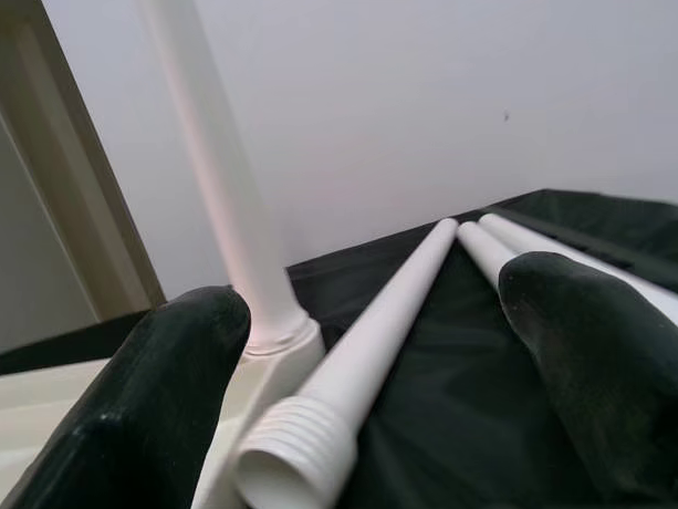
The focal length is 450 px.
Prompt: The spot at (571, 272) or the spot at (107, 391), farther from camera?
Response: spot at (571, 272)

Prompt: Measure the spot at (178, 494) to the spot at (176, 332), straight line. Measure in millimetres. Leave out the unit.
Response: 25

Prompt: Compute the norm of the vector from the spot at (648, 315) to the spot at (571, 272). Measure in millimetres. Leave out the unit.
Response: 17

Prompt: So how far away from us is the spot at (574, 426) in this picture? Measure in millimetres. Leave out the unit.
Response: 77

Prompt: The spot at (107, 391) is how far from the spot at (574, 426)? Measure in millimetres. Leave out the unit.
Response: 75

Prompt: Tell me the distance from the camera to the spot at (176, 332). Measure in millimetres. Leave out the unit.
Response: 72

